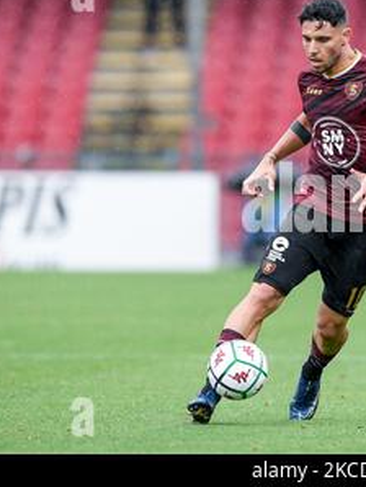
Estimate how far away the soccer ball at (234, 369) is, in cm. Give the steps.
Opposite edges: (207, 370), (269, 370)
Physical size ≈ 29.9 cm
Size in pixels = 269 − 207 = 62 px
Focal length ≈ 3370 px
Depth = focal length × physical size ÷ size in pixels = 3370 × 29.9 ÷ 62 = 1625.2 cm
